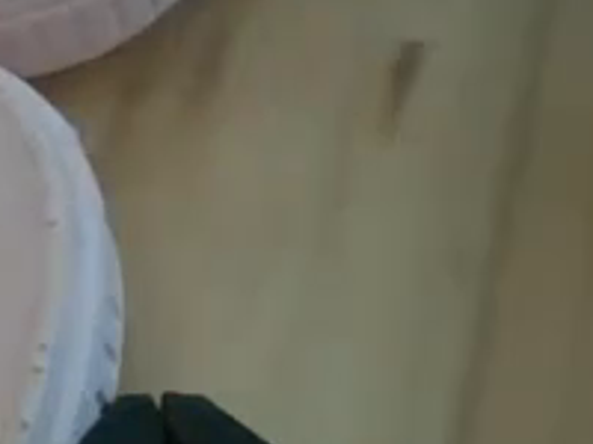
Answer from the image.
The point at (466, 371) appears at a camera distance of 0.126 m.
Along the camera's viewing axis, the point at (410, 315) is 0.128 m out.
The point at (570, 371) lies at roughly 0.127 m from the camera.
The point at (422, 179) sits 0.137 m from the camera.
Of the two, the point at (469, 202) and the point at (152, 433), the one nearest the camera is the point at (152, 433).
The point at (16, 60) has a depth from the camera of 0.121 m.
